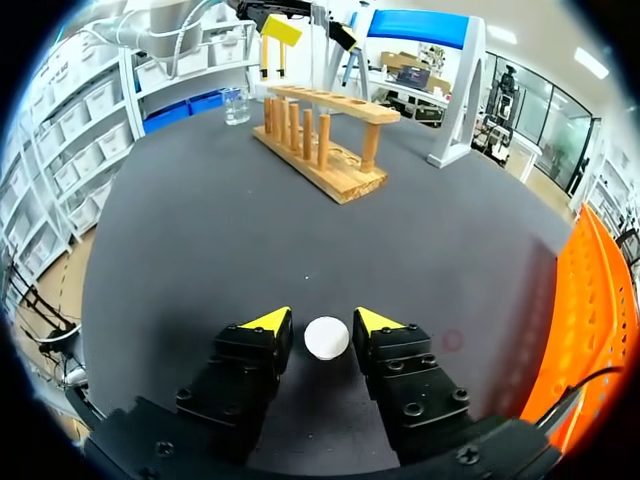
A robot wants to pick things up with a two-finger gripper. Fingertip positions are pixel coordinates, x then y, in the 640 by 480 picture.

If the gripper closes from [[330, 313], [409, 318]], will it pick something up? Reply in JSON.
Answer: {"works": false, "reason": "finger_hits_object"}

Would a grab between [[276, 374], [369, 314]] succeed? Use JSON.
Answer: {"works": true}

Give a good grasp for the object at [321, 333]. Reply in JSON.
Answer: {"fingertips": [[287, 340], [363, 348]]}

